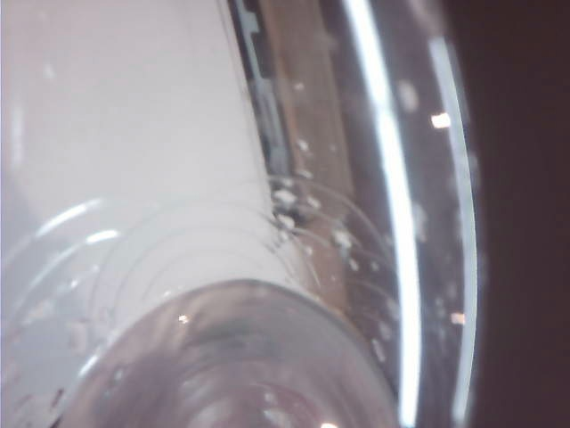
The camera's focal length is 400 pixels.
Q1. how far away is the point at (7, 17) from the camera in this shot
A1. ~21.4 cm

